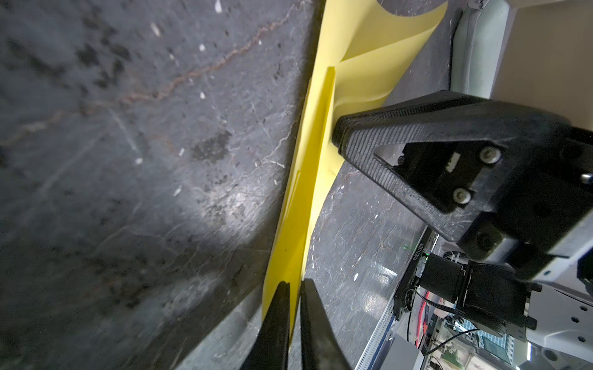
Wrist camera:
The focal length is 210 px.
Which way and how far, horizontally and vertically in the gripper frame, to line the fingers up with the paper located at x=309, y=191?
To center the paper located at x=309, y=191 on the tool axis, the gripper moves 0.8 cm right and 3.6 cm up.
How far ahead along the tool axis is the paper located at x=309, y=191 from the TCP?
The approach depth from the fingertips to the paper located at x=309, y=191 is about 2.5 cm.
